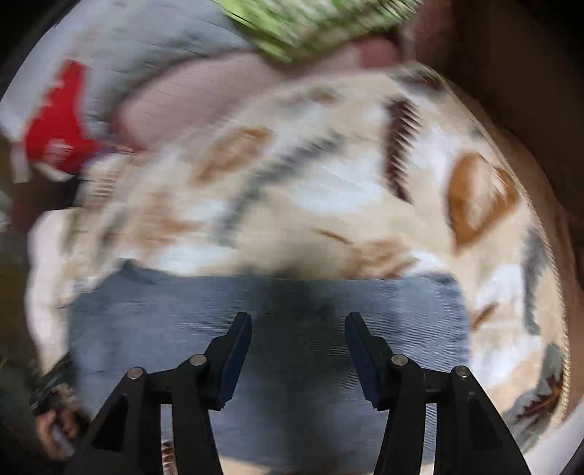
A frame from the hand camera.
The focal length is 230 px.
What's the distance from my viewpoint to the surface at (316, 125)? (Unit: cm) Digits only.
31.2
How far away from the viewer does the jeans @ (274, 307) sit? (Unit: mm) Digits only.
205
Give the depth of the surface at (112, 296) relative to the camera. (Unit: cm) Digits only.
26.6
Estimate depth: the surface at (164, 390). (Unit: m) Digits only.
0.061
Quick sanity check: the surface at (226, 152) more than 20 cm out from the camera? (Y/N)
Y
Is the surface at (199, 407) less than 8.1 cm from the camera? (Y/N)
Y
